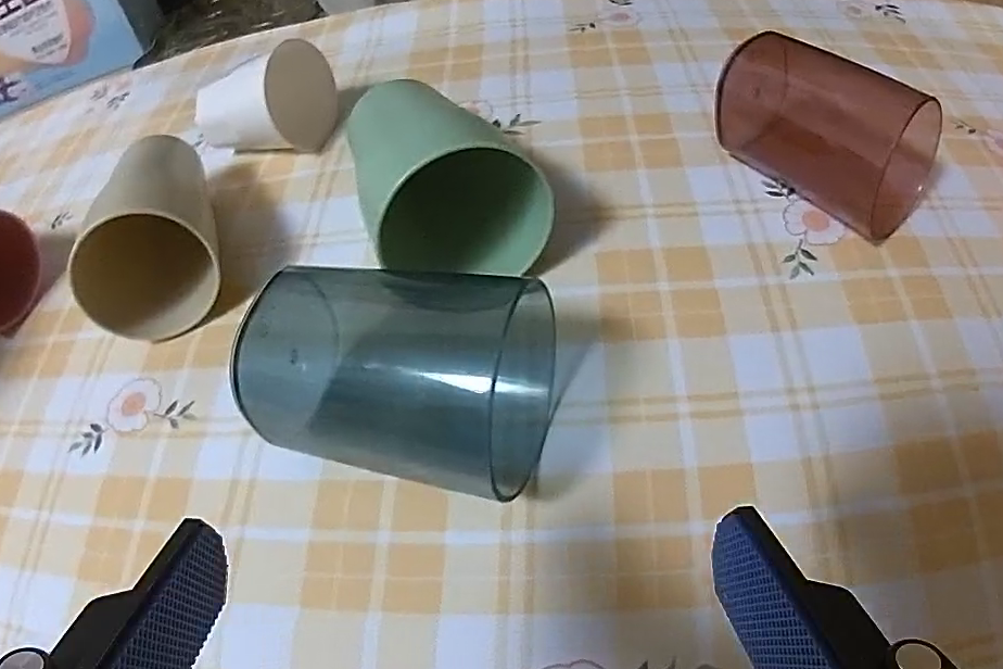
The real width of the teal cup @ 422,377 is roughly 2.4 inches.
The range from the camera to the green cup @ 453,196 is 11.4 inches.
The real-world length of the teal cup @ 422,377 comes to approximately 4.2 inches.
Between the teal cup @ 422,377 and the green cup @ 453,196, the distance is 5.1 inches.
